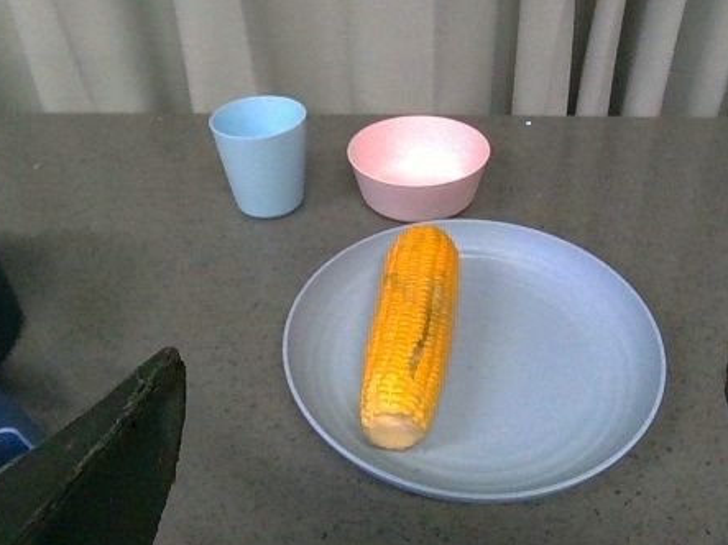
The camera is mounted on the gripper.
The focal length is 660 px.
Would you be wrong to say the plate seen at column 554, row 384 is in neither the centre nor the left of the picture?
Answer:
No
With columns numbered from the right edge, is the column shift that would bring the plate seen at column 554, row 384 to the centre negative or positive?
Answer:
Positive
